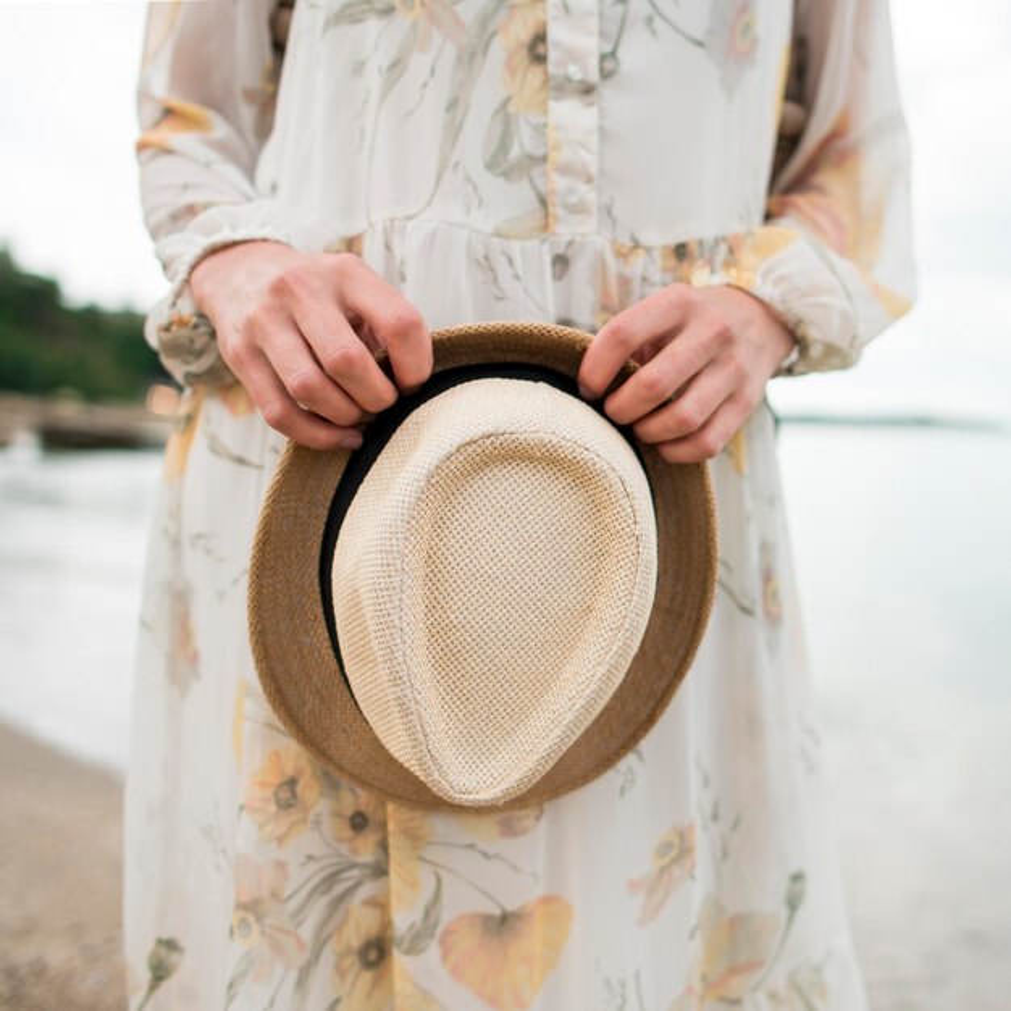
Which is nearest the camera out of the point at (x=738, y=102) and the straw hat at pixel (x=482, y=578)? The straw hat at pixel (x=482, y=578)
Camera distance of the point at (x=448, y=2)? Give it in metres. 0.78 metres
Give me the direct distance from the straw hat at pixel (x=482, y=578) to the ruffled sleeve cuff at pixel (x=181, y=259). Give it in metres. 0.27 metres
The ruffled sleeve cuff at pixel (x=181, y=259): more than 0.4 metres from the lens or not? Yes
